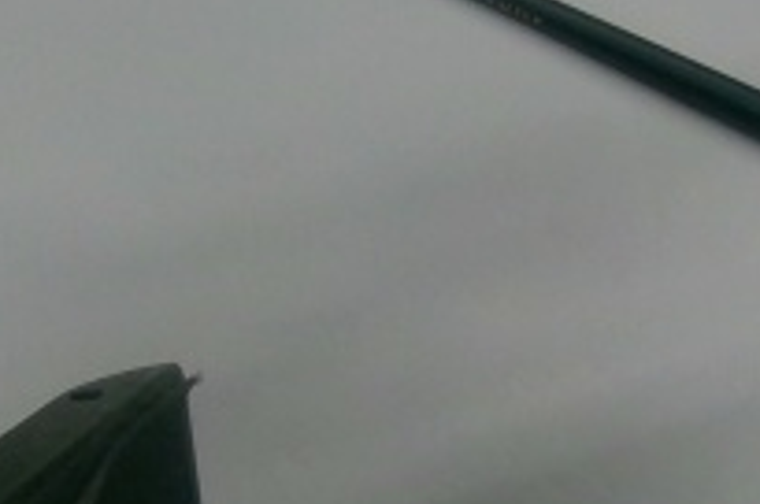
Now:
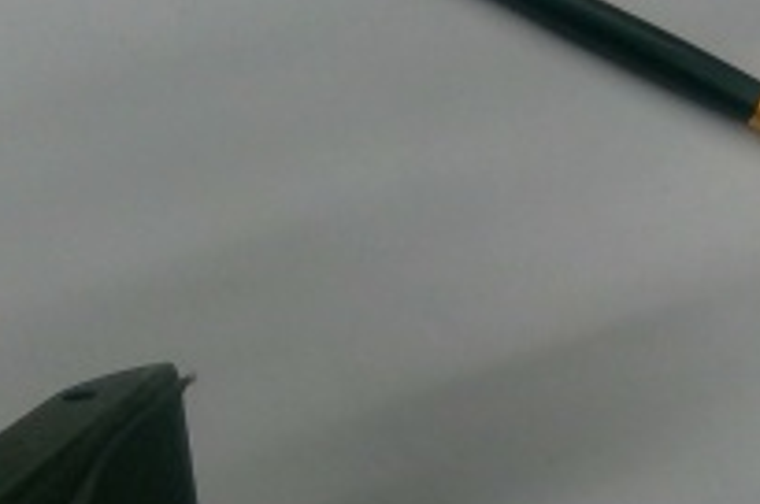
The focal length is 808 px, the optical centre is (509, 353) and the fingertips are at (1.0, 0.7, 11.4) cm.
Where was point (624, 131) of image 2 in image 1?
[753, 190]
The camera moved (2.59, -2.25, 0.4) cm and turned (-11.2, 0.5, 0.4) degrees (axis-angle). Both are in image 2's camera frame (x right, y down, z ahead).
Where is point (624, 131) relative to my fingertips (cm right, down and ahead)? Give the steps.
Same point in image 1: (753, 190)
Lens distortion: small
Without the rotation = (753, 190) rotated by (11.2, -0.5, -0.4) degrees = (758, 15)
Disparity in x = 758 − 624 = 134 px
Pixels from centre = 758 − 509 = 249 px
Depth = (focal length × move right − pixels from centre × move ahead) / disparity = (808 × 2.59 − 249 × 0.4) / 134 = (2092.72 − 99.6) / 134 = 1993.12 / 134 = 14.9 cm
Right of the camera = (x − centre x) × depth / focal length = (624 − 509) × 14.9 / 808 = 2.1 cm
Down from the camera = (y − centre y) × depth / focal length = (131 − 353) × 14.9 / 808 = -4.1 cm
Offset = (right, down, depth) − fingertips = (2.1, -4.1, 14.9) − (1.0, 0.7, 11.4) = (1.1, -4.8, 3.5) cm
Would closing now pinch that exact spot? no
